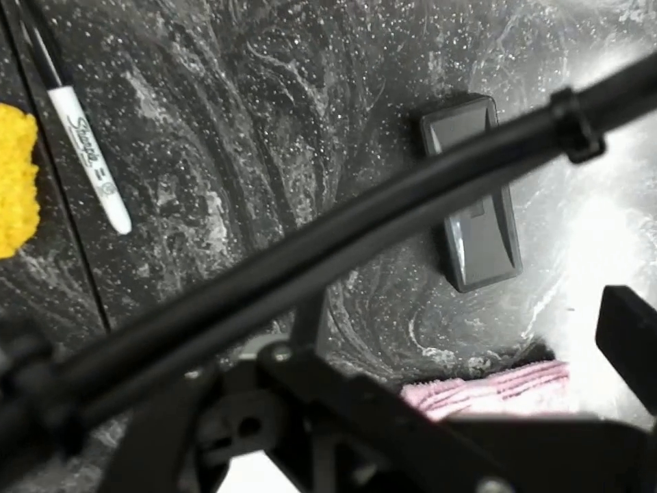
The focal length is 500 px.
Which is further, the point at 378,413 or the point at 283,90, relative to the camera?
the point at 283,90

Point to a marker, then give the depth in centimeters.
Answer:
(89, 155), 29.8 centimeters

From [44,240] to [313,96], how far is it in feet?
0.612

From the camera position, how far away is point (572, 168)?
0.342 meters

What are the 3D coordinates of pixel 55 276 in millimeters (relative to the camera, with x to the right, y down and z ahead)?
(-171, 19, 330)

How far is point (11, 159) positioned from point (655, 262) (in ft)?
1.442

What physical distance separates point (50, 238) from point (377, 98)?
0.219 metres

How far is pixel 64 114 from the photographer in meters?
0.290

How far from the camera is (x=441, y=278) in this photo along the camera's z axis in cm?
35.9

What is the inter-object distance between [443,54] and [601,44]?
0.107 meters

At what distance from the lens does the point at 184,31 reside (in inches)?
11.47

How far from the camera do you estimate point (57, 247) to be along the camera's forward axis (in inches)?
12.77

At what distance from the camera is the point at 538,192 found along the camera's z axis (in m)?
0.345

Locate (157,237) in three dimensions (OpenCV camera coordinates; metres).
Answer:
(-0.108, -0.006, 0.328)

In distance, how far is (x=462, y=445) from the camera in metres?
0.076

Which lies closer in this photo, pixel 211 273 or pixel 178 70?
pixel 178 70

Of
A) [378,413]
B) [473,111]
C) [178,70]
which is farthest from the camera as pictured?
[473,111]

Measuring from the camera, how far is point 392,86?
312 mm
